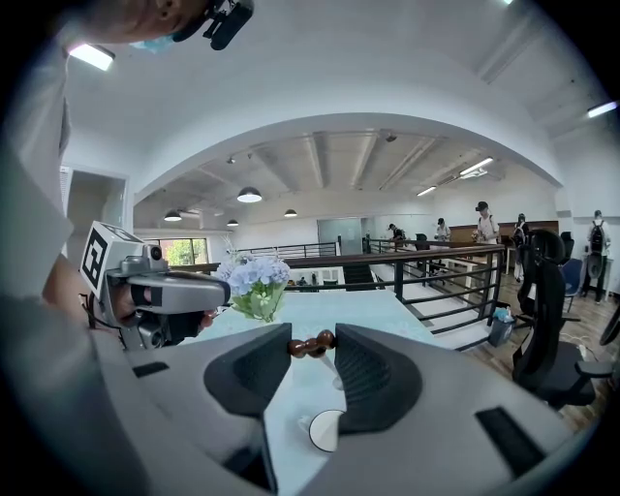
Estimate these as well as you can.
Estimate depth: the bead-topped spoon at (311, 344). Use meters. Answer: 0.100
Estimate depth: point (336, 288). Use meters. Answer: 1.119
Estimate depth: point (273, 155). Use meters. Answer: 3.280
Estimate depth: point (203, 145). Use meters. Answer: 1.103
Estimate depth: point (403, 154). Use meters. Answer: 3.248
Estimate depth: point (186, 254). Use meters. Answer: 4.952
